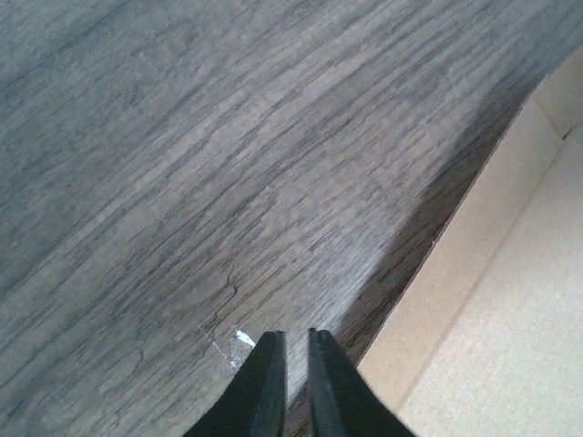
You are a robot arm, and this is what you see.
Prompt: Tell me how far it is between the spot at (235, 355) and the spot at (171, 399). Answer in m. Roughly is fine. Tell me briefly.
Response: It's about 0.03 m.

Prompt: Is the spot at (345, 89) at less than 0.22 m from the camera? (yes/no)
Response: yes

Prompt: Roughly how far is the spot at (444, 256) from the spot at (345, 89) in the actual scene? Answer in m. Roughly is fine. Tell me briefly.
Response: Somewhere around 0.08 m.

